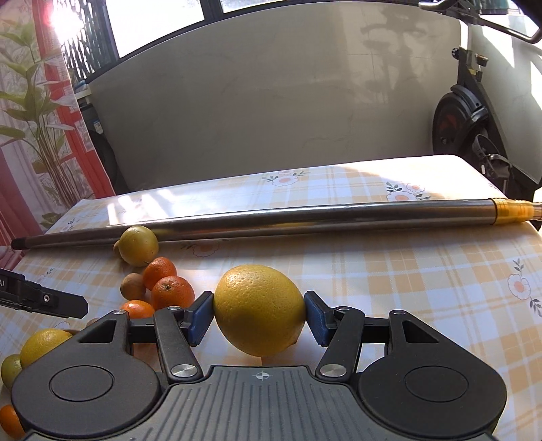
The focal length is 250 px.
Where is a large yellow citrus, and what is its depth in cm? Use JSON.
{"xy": [259, 309], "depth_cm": 11.6}
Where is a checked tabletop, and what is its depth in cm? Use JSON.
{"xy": [406, 271], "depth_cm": 19.0}
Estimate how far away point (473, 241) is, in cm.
18.7
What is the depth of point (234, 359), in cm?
16.9
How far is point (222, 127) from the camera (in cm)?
132.8
